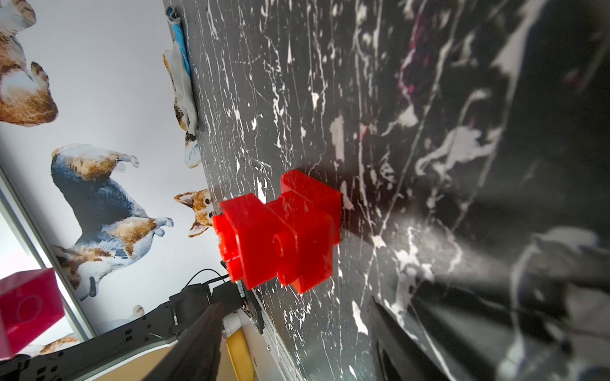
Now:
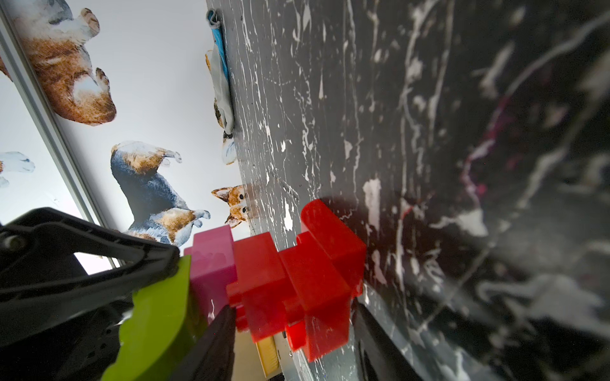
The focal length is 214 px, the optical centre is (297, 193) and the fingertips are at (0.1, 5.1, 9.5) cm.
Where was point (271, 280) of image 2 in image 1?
[262, 220]
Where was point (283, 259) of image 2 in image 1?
[270, 207]
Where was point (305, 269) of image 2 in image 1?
[290, 208]
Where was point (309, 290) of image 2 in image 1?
[296, 221]
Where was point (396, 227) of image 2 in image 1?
[357, 150]
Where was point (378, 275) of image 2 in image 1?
[347, 203]
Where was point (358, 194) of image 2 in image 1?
[325, 137]
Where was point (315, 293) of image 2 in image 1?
[302, 223]
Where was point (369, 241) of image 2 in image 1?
[338, 175]
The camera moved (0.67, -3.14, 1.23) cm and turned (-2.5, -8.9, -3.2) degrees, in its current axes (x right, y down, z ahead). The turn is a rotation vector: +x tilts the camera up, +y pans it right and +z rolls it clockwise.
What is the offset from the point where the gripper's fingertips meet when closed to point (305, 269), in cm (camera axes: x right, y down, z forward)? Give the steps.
Match in image 1: (290, 208)
Lens distortion: small
With the camera's turn undone = (290, 208) rotated by (2.5, 8.9, 3.2) degrees = (323, 199)
Disparity in y = 199 − 269 = -70 px
Pixels from centre = 199 − 193 = 6 px
Depth = (focal length × move down − pixels from centre × move ahead) ÷ disparity = (214 × (-3.14) − 6 × 1.23) ÷ (-70) = (-671.96 − 7.38) ÷ (-70) = -679.34 ÷ (-70) = 9.7 cm
Right of the camera ≈ 0.4 cm
Down from the camera ≈ 3.2 cm
From the fingertips = (right, down, depth) − fingertips = (0.4, 3.2, 9.7) − (0.1, 5.1, 9.5) = (0.3, -1.9, 0.2) cm
Would closing now pinch that exact spot? maybe
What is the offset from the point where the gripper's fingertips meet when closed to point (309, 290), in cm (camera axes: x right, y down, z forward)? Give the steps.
Match in image 1: (296, 221)
Lens distortion: small
With the camera's turn undone = (296, 221) rotated by (2.5, 8.9, 3.2) degrees = (328, 213)
Disparity in y = 213 − 290 = -77 px
Pixels from centre = 213 − 193 = 20 px
Depth = (focal length × move down − pixels from centre × move ahead) ÷ disparity = (214 × (-3.14) − 20 × 1.23) ÷ (-77) = (-671.96 − 24.6) ÷ (-77) = -696.56 ÷ (-77) = 9.0 cm
Right of the camera ≈ 0.5 cm
Down from the camera ≈ 3.8 cm
From the fingertips = (right, down, depth) − fingertips = (0.5, 3.8, 9.0) − (0.1, 5.1, 9.5) = (0.4, -1.3, -0.5) cm
Would closing now pinch that exact spot? maybe
